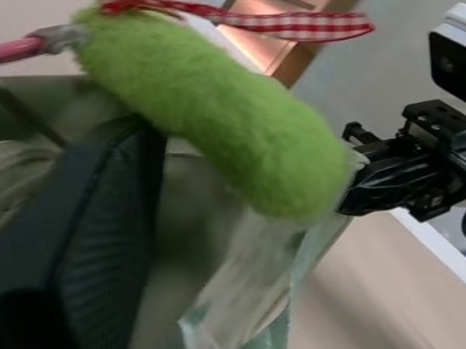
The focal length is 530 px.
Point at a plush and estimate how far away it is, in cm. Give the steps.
Location: (217, 109)
Edge pixels: (181, 139), (241, 64)
Size in pixels = sqrt((241 - 181)^2 + (139 - 64)^2) = 96 px
Physical size: about 1.6 cm
Depth = focal length * physical size / size in pixels = 530 * 1.6 / 96 = 8.8 cm
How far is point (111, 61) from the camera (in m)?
0.092
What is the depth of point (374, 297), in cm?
47.9
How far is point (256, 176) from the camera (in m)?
0.080
